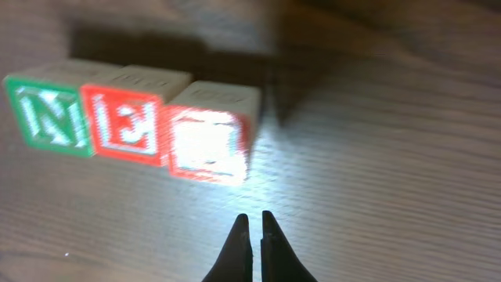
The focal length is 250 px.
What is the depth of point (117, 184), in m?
0.149
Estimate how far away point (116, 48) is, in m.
0.110
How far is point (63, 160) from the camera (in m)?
0.146
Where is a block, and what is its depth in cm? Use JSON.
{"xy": [42, 88], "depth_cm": 8.9}
